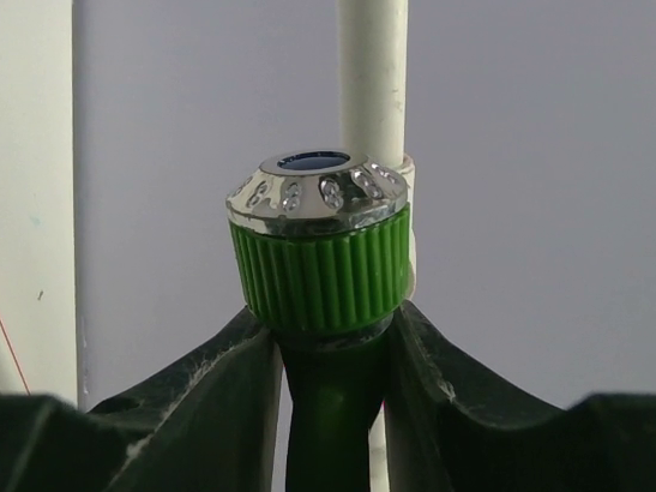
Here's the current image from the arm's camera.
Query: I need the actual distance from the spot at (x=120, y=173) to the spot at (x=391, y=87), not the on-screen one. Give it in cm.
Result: 57 centimeters
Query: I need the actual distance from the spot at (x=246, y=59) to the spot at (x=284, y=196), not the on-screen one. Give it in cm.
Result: 60 centimeters
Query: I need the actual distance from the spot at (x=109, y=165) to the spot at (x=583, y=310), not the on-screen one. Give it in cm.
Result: 62 centimeters
